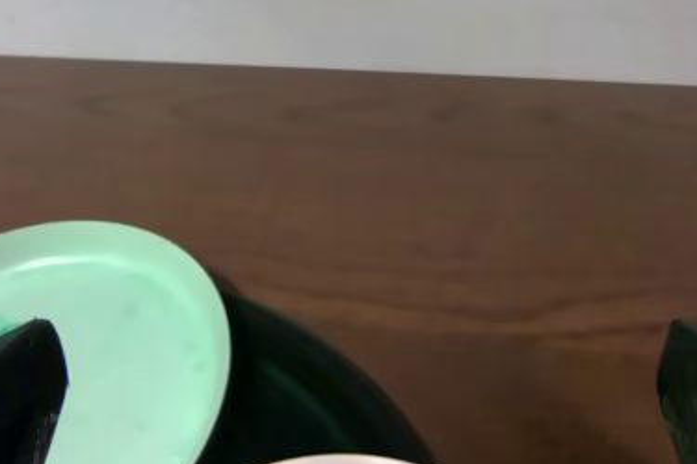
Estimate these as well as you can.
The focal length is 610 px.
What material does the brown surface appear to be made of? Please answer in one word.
Wood
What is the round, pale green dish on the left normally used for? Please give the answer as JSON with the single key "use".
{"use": "serving or holding food"}
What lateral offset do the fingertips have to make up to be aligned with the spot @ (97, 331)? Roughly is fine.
13 centimeters to the left
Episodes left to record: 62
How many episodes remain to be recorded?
There are 62 episodes left to record.
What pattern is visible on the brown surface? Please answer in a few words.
Wavy, streaked grain lines
